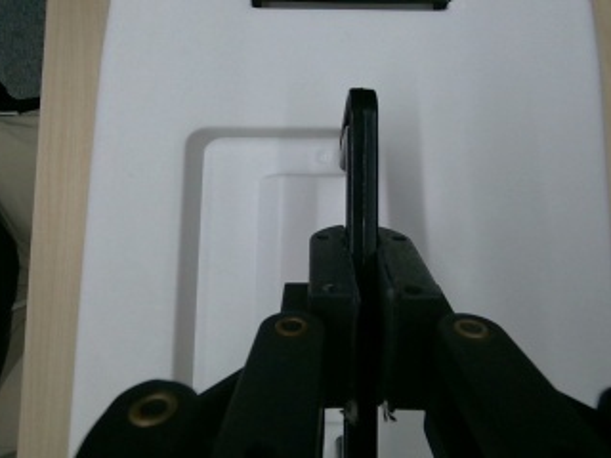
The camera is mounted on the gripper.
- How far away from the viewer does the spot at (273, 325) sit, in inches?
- 2.8 inches.
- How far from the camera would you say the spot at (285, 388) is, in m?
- 0.057 metres.
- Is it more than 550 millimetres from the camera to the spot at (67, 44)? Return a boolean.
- False
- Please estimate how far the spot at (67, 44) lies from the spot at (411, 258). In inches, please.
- 15.4 inches.
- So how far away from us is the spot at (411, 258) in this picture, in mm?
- 90 millimetres.
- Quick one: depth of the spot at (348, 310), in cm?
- 7.6 centimetres.
